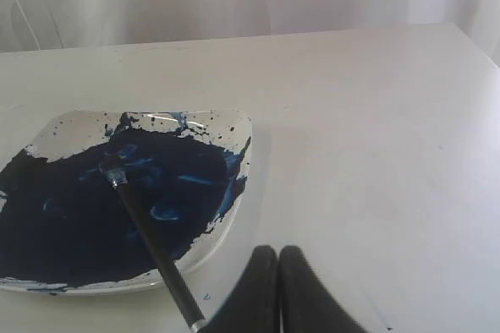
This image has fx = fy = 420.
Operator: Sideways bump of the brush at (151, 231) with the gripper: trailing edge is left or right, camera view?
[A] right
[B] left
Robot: [A]
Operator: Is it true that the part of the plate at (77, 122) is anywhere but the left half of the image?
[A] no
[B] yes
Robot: [A]
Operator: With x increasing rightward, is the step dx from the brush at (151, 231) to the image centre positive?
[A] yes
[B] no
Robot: [A]
